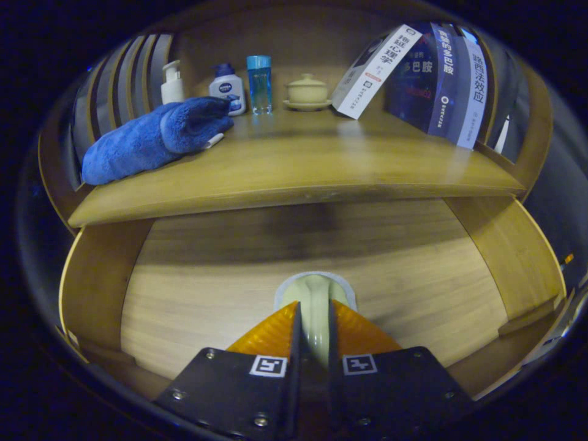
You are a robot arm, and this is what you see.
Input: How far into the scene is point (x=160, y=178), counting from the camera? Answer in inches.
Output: 5.6 inches.
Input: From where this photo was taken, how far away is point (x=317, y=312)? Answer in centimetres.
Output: 11.4 centimetres.
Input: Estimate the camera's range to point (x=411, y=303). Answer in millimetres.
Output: 156 millimetres.
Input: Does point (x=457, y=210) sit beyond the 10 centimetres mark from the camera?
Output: Yes.
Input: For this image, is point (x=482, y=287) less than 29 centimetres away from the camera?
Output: Yes.
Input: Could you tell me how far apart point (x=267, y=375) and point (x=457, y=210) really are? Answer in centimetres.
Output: 32.6 centimetres.
